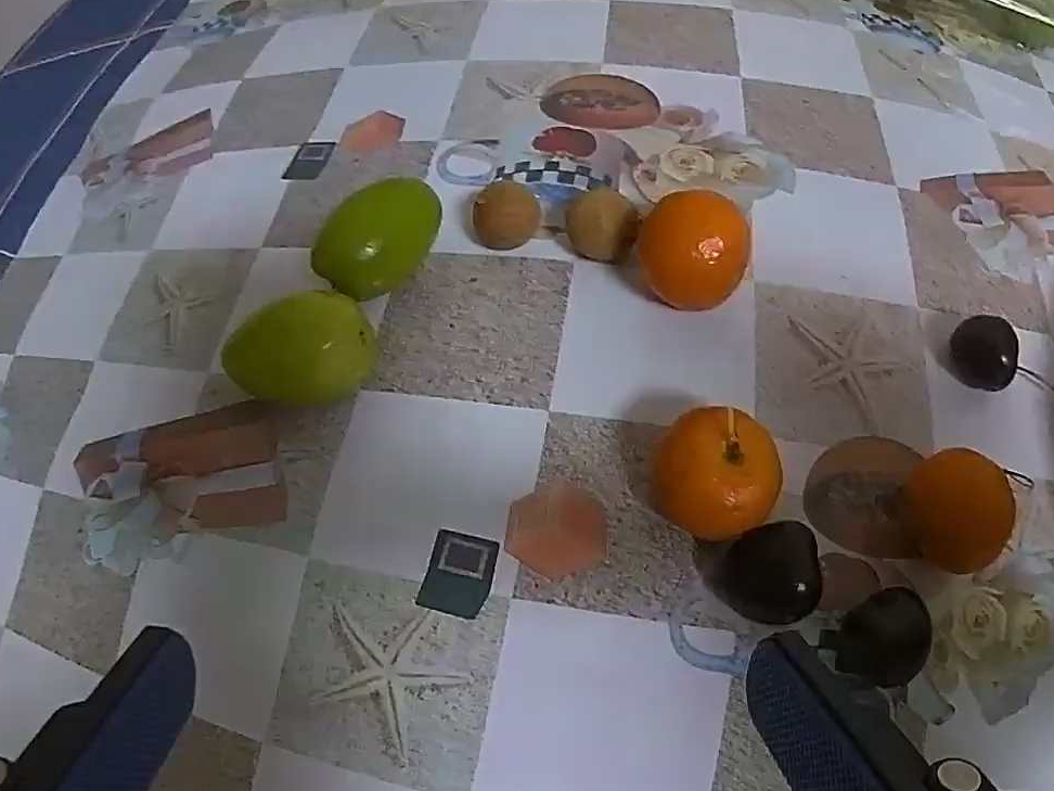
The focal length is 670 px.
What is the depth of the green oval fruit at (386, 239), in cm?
23.9
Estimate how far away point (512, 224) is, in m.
0.227
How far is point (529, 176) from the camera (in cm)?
25.4
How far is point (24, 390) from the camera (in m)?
0.267
